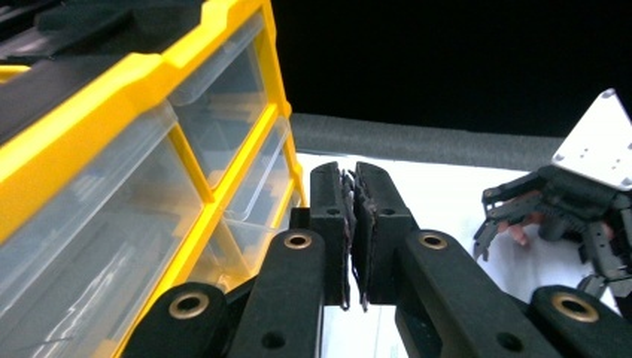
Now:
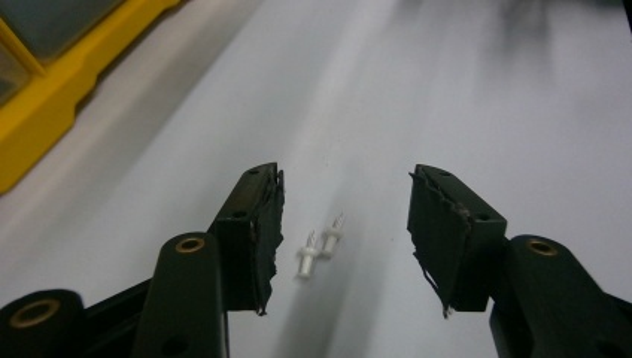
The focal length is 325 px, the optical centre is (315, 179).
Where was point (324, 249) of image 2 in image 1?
out of view
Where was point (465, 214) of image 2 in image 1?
on the gripper
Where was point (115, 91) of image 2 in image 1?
out of view
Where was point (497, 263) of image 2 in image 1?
on the gripper
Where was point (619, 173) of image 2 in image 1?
out of view
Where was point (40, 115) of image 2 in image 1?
out of view
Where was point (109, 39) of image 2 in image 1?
out of view
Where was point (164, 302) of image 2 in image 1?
on the gripper
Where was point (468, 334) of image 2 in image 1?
out of view
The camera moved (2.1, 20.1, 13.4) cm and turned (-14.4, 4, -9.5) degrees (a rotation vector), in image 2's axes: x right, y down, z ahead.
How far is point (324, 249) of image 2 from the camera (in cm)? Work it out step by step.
Match in image 1: out of view, so can't triangulate
Depth ≈ 15.8 cm
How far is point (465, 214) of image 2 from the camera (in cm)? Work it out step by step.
Match in image 1: it moves with the camera, so can't triangulate
Depth ≈ 7.6 cm
